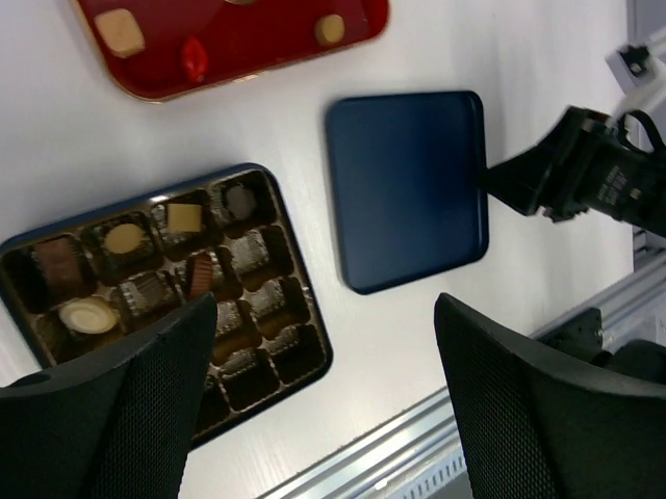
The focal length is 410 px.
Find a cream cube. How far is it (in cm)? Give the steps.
Pixel: (120, 31)
Endpoints: (103, 41), (138, 24)
Size in pixels = √((138 − 103)² + (41 − 24)²) = 39 px
Real size ≈ 2.6 cm
Distance = focal length × real size ÷ size in pixels = 410 × 2.6 ÷ 39 = 27.3 cm
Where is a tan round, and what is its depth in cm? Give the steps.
Pixel: (330, 28)
Endpoints: (315, 34), (345, 25)
Size in pixels = √((345 − 315)² + (34 − 25)²) = 31 px
Real size ≈ 2.6 cm
Distance = focal length × real size ÷ size in pixels = 410 × 2.6 ÷ 31 = 34.4 cm
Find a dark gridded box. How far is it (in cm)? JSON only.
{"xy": [310, 312], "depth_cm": 32.7}
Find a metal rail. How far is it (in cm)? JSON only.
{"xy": [437, 437], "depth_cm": 48.9}
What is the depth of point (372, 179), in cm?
39.4
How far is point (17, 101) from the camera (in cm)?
26.6
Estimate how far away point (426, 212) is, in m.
0.429
